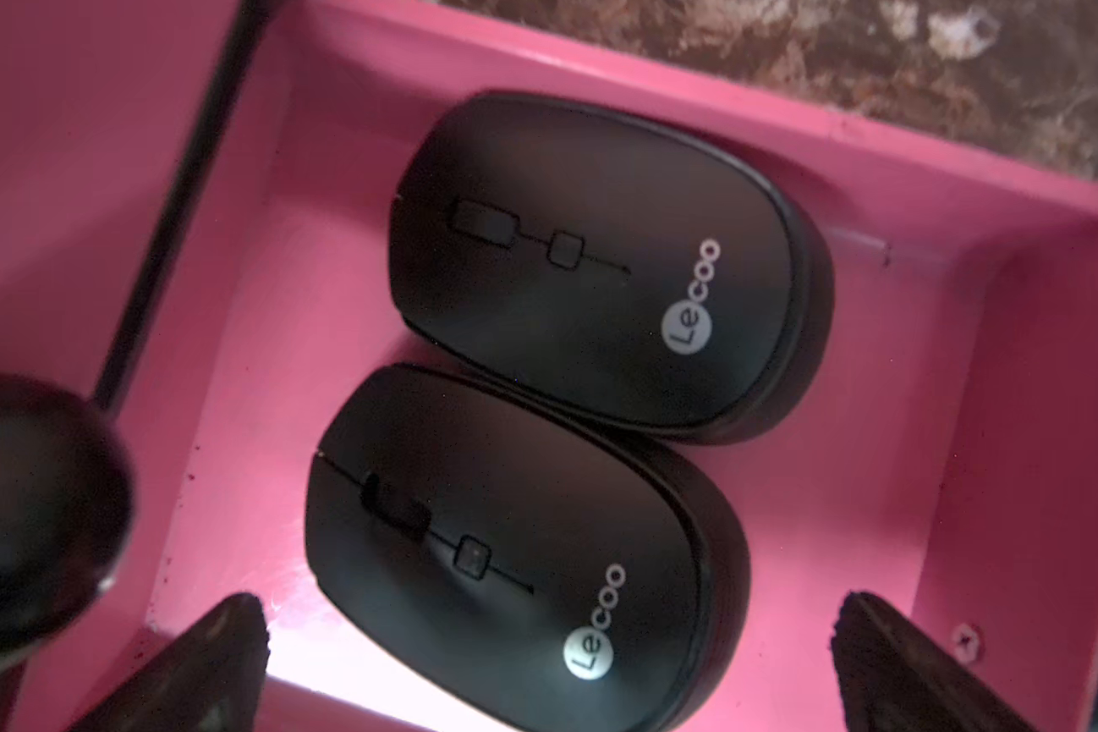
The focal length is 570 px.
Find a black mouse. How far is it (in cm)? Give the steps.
Pixel: (533, 553)
Edge pixels: (470, 703), (570, 422)
Span in pixels = √((570 − 470)² + (703 − 422)²) = 298 px
True span ≈ 5.4 cm
Depth = focal length × true span / span in pixels = 570 × 5.4 / 298 = 10.3 cm
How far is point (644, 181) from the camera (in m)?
0.11
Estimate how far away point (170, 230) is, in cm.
9.5
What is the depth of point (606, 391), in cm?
11.0
